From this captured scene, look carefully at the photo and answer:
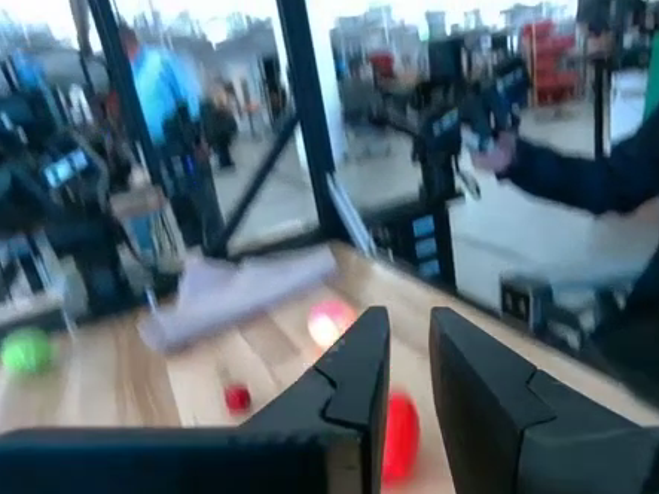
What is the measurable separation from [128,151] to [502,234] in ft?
7.293

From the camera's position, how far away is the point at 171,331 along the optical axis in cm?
56.1

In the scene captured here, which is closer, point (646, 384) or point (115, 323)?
point (646, 384)

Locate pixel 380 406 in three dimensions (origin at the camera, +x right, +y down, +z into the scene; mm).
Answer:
(8, 25, 76)

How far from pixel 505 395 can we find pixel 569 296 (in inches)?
17.58

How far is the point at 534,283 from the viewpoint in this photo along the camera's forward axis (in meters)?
0.451

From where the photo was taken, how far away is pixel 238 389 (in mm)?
439

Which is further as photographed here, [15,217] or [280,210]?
[280,210]

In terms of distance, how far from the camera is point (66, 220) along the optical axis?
58.8cm

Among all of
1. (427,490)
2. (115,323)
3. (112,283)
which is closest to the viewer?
(427,490)

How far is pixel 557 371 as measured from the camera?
15.14 inches

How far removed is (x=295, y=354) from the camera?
1.618 ft

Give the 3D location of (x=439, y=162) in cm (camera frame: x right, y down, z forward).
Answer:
(21.2, -16.1, 90.7)

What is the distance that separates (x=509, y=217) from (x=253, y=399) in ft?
8.371

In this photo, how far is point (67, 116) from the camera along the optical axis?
1.829 ft

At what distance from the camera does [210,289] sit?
2.225 ft

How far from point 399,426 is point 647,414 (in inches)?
7.04

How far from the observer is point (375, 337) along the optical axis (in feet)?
0.287

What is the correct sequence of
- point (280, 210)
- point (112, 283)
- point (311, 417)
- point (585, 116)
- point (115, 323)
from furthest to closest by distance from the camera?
point (585, 116) > point (280, 210) > point (112, 283) > point (115, 323) > point (311, 417)

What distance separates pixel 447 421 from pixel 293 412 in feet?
0.130

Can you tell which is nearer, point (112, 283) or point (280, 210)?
point (112, 283)

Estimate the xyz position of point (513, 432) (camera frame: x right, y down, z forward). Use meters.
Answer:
(0.023, 0.023, 0.059)

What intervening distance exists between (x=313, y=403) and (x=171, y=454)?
30 millimetres
